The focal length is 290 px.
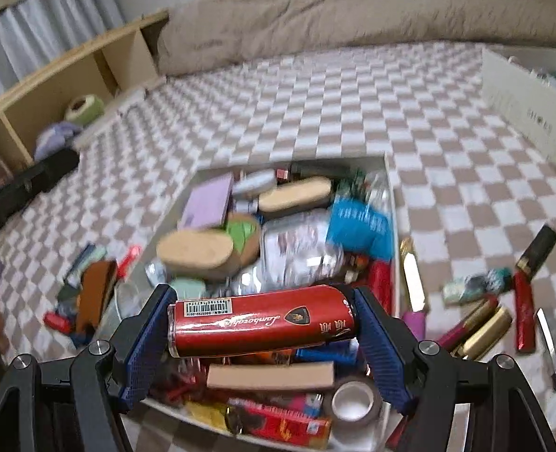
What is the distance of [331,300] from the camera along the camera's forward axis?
0.10 m

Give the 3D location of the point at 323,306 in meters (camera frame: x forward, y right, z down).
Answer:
(0.101, 0.017, 0.029)

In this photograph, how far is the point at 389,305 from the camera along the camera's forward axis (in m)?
0.21

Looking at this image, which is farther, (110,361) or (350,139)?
(350,139)

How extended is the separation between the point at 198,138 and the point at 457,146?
0.51 m

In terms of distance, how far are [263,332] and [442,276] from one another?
22.3 cm

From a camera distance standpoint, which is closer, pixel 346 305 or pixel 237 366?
pixel 346 305

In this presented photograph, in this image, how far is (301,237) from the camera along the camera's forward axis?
28.1 cm

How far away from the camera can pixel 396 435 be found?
0.16 metres

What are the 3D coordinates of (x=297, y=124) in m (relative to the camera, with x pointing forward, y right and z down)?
(0.527, 0.039, -0.192)

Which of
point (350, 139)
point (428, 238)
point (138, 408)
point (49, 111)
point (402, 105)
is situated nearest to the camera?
point (138, 408)

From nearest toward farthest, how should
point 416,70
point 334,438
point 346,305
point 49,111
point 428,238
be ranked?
point 346,305 → point 334,438 → point 428,238 → point 416,70 → point 49,111

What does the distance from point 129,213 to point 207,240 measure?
26.2cm

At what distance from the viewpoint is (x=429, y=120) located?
433 millimetres

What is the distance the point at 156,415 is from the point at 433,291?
0.28 metres

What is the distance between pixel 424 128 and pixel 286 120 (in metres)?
0.27

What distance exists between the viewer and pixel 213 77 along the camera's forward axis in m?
0.90

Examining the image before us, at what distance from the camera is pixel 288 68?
778 millimetres

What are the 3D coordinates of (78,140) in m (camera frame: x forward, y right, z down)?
(0.755, -0.651, -0.275)

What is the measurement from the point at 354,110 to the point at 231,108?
31.0 centimetres

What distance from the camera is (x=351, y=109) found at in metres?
0.52

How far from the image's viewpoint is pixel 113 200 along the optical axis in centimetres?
49.7

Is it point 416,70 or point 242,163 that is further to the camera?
point 416,70
